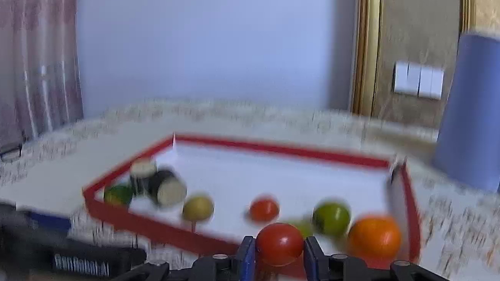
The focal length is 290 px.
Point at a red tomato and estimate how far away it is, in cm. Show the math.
Pixel: (280, 243)
Opposite edges: (280, 222), (280, 267)
Size in the image = 267 − 222 = 45 px
Actual size ≈ 2.2 cm
Depth = focal length × actual size / size in the image = 290 × 2.2 / 45 = 14.2 cm
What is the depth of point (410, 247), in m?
0.21
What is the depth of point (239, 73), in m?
0.97
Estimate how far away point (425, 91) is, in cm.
80.6
